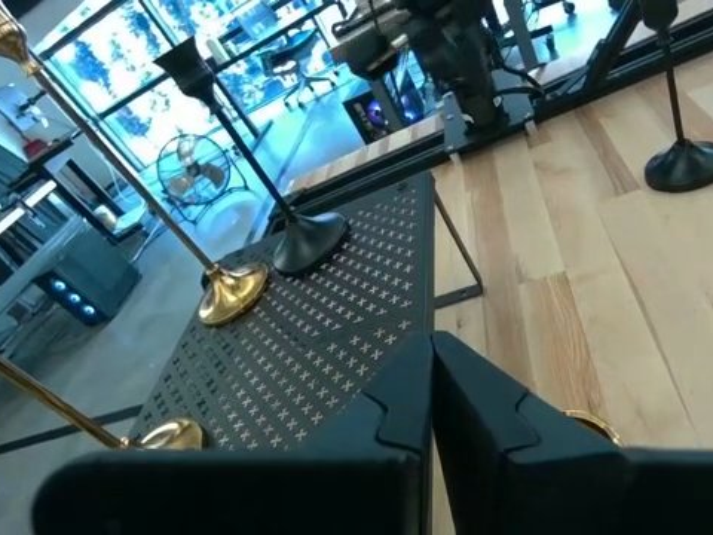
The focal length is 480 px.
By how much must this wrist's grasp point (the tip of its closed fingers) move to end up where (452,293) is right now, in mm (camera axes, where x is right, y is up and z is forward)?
(82, -7, 381)

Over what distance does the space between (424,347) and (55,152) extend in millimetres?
4440

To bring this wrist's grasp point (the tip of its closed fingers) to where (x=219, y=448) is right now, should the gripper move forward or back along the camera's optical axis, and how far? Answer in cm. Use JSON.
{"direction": "forward", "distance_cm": 16.4}

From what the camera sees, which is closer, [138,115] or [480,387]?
[480,387]

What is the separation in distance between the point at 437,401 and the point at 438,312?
0.402 m

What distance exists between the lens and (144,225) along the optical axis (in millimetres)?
4388

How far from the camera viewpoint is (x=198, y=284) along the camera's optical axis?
3136mm

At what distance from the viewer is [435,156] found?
720 millimetres

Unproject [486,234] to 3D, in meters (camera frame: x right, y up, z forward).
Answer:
(0.148, 0.038, 0.536)

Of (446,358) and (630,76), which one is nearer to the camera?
(446,358)

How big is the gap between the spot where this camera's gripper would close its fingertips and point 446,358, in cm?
2.2

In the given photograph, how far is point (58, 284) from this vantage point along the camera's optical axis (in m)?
3.338

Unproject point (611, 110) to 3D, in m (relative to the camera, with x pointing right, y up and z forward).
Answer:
(0.326, 0.200, 0.592)

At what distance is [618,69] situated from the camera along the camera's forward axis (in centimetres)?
62.5

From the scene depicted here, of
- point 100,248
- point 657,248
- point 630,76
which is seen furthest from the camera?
point 100,248

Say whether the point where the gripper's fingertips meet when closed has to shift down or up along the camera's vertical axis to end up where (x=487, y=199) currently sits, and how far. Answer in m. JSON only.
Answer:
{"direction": "up", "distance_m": 0.104}

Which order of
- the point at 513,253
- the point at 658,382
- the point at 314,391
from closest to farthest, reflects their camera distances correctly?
the point at 314,391
the point at 658,382
the point at 513,253

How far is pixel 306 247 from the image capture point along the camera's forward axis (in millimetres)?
379

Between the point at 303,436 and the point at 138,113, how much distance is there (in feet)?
16.040

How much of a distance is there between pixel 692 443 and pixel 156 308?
3.268m

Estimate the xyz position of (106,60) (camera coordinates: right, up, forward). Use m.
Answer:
(-2.206, 1.834, 4.395)

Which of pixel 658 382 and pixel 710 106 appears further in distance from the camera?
pixel 710 106

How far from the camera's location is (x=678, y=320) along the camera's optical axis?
13.17 inches

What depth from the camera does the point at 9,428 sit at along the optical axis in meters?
2.923

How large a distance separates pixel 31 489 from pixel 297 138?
2.758 m

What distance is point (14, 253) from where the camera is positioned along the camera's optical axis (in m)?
3.478
